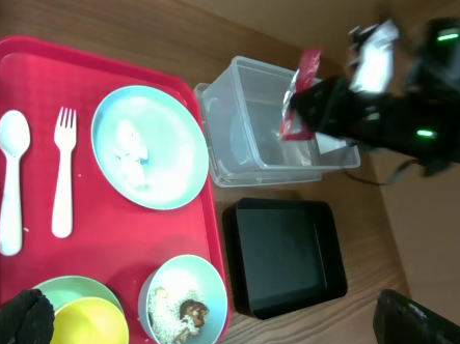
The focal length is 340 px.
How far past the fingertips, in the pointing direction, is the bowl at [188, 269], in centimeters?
Looking down the gripper's axis, the fingertips are behind the bowl at [188, 269] by 30.0cm.
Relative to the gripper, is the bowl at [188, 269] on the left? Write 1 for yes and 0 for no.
1
